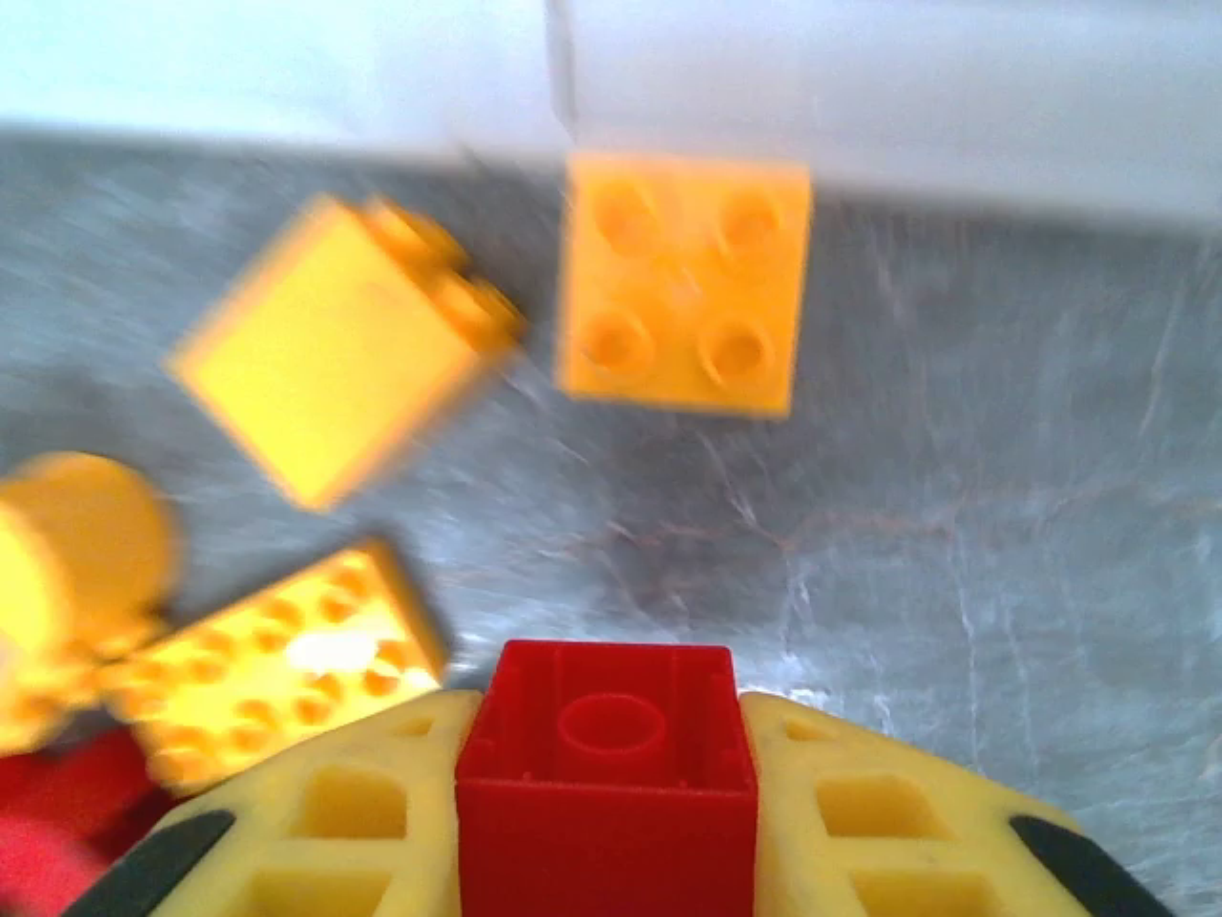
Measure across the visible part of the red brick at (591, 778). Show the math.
Actual size ~ 2.7 cm
Edge pixels: (457, 778), (755, 778)
Size in the image = 755 - 457 = 298 px
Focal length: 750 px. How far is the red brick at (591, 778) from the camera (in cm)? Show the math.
Depth = focal length * actual size / size in the image = 750 * 2.7 / 298 = 6.8 cm
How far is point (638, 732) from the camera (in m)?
0.08
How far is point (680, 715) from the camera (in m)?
0.08
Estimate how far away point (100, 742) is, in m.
0.16
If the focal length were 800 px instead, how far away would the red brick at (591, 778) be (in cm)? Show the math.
Depth = focal length * actual size / size in the image = 800 * 2.7 / 298 = 7.2 cm
